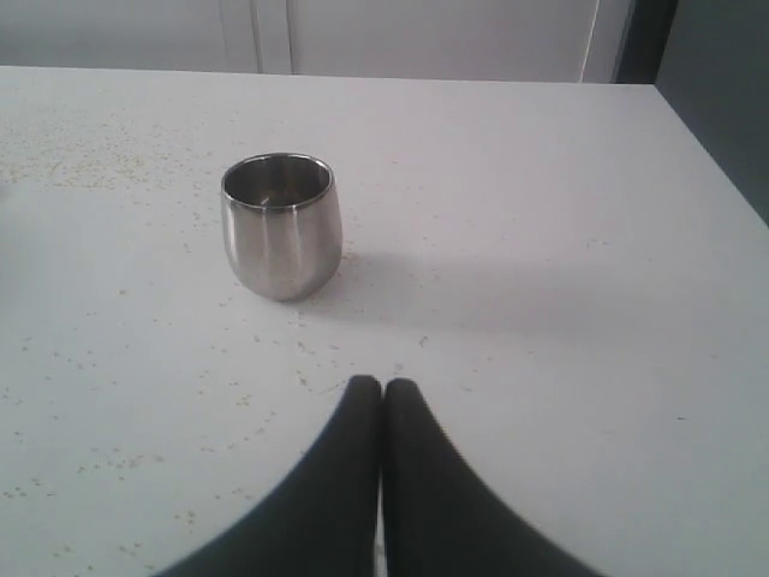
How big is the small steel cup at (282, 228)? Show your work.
Real size ≈ 9.6 cm
Endpoints: (274, 154), (290, 299)
Apparent size = √((290 − 274)² + (299 − 154)²) = 146 px
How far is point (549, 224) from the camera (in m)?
0.465
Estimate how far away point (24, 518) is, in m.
0.277
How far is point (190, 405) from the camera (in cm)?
32.8
